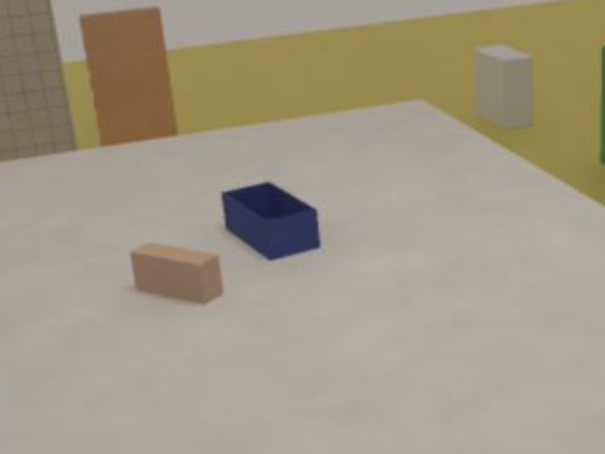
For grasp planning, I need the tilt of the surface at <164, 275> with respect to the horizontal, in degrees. Roughly 90°
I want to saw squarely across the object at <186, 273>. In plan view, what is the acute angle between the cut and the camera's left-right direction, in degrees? Roughly 53°
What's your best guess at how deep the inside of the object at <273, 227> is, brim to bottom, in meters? Roughly 0.038 meters
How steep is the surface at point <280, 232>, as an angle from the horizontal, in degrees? Roughly 90°
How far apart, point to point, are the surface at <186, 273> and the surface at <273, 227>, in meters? Roughly 0.113 meters
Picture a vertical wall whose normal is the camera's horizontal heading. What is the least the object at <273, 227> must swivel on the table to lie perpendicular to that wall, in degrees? Roughly 24°
